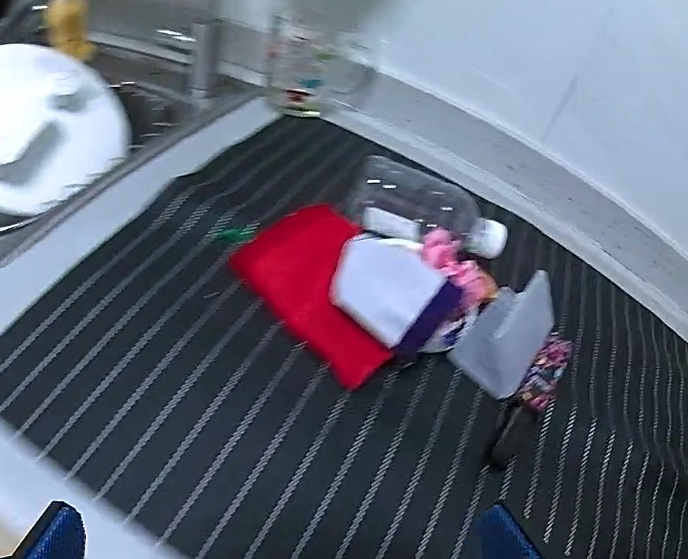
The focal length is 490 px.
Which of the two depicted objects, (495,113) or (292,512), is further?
(495,113)

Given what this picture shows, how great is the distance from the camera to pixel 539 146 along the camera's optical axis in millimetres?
506

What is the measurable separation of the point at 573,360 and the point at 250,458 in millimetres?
280

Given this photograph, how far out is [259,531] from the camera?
0.709 ft

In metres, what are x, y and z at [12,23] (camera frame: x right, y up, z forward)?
(-0.381, 0.343, 0.436)

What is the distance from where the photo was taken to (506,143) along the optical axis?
512 mm

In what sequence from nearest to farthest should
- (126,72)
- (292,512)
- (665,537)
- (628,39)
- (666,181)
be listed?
(292,512) < (665,537) < (628,39) < (666,181) < (126,72)

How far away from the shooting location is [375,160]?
1.213 ft

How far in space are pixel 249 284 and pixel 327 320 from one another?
6.1 cm

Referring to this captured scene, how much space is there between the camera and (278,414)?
26.5 cm

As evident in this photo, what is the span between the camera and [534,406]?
0.978 feet

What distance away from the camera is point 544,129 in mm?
493

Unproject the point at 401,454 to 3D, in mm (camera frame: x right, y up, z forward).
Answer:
(36, -101, 270)

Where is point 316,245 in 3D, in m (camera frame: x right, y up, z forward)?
(-0.018, 0.023, 0.336)

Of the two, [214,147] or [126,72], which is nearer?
[214,147]

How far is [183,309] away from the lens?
0.30 metres

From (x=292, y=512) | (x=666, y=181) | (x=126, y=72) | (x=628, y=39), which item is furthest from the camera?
(x=126, y=72)

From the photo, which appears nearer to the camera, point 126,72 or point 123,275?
point 123,275

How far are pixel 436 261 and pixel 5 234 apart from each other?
31.6cm

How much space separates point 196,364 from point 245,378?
0.03 meters

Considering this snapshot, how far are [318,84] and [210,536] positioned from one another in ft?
1.42

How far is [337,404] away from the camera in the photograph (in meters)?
0.28

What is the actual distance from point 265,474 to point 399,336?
0.11 m
